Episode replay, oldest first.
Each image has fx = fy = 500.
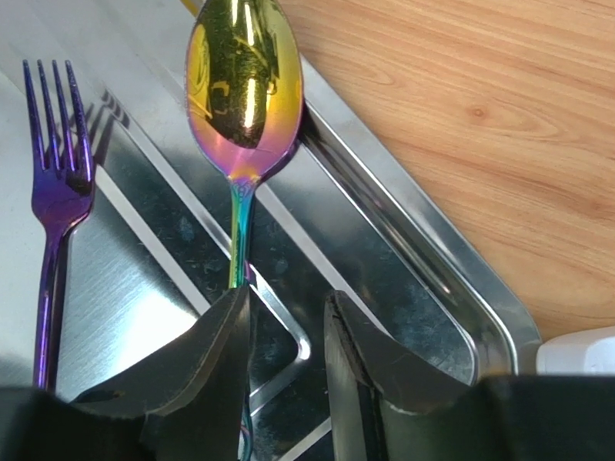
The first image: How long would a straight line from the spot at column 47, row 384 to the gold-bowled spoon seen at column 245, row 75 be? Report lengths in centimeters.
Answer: 13.3 centimetres
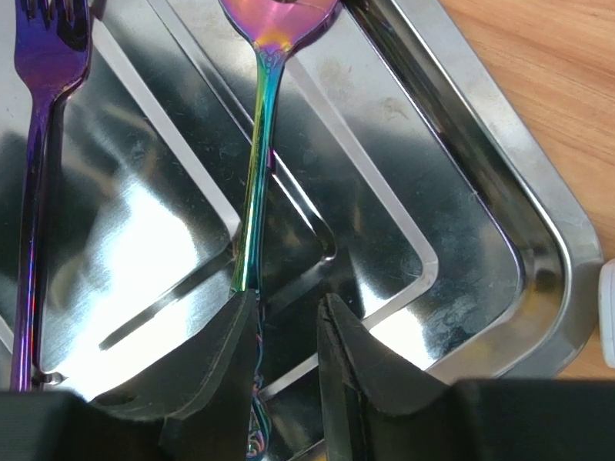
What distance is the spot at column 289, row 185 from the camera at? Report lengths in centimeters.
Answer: 15.9 centimetres
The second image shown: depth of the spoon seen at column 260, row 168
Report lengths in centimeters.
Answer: 15.7 centimetres
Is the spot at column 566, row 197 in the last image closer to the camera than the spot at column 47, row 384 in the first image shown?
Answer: yes
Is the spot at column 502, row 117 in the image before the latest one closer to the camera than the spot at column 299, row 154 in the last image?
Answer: no
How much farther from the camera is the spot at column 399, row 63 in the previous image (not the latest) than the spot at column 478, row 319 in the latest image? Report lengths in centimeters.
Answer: 3.3 centimetres
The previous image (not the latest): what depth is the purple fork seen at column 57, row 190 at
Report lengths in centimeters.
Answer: 18.7 centimetres
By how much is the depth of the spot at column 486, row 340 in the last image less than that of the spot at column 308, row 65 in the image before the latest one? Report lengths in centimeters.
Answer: 2.5 centimetres
